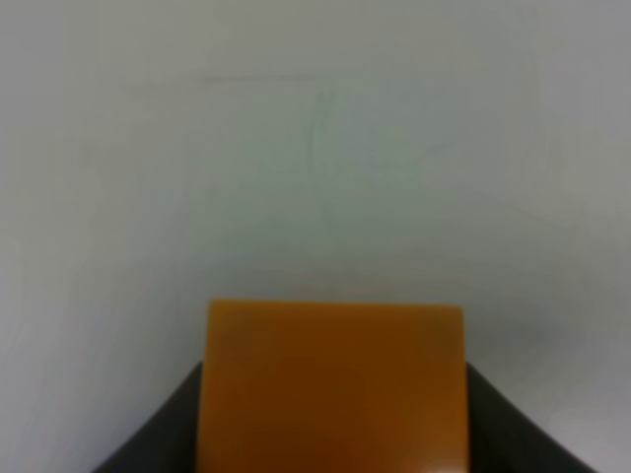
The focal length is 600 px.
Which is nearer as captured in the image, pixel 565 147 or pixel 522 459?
pixel 522 459

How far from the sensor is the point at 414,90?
0.14 m

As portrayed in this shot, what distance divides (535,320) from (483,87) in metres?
0.05

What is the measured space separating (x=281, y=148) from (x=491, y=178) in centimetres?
4.8

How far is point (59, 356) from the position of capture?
0.443 feet

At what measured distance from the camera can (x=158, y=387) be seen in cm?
13.2

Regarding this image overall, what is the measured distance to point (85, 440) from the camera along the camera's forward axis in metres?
0.13

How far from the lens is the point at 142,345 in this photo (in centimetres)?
13.4

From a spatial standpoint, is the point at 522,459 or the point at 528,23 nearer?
the point at 522,459

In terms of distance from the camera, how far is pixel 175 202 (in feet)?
0.46

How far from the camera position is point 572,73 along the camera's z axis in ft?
0.43

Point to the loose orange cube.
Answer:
[332, 384]

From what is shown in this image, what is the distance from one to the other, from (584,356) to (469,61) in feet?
0.23

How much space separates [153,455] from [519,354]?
0.08 m

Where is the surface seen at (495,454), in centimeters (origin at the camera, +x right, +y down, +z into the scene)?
(2.6, 3.2, 8.8)

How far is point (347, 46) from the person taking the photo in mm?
142

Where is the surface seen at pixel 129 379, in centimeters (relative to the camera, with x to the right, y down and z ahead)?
(-4.1, 3.2, 13.3)
